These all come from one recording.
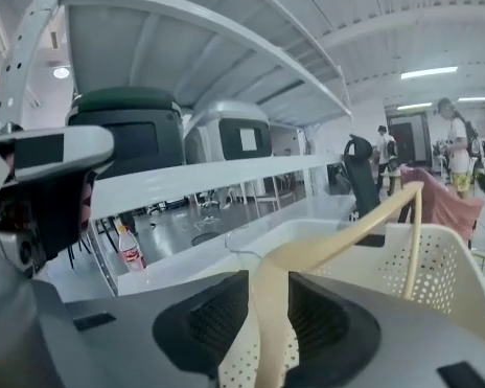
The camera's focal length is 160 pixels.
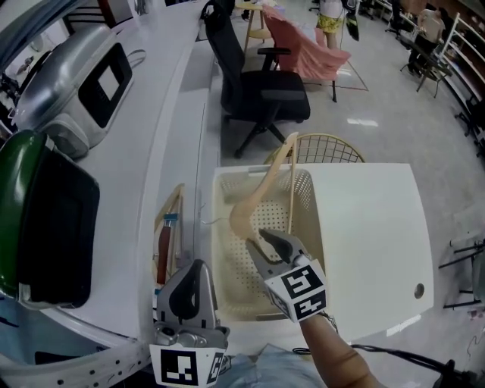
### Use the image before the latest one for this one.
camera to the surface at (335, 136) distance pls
Roughly 4.34 m from the viewpoint.

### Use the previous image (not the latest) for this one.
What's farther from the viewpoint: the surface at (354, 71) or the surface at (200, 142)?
The surface at (354, 71), by depth.

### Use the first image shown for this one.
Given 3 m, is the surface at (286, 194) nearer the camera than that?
yes

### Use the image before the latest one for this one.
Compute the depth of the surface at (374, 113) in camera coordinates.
I'd say 3.37 m.

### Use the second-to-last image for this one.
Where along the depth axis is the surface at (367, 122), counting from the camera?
It's 3.59 m away.

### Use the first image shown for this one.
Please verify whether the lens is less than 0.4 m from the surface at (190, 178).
yes

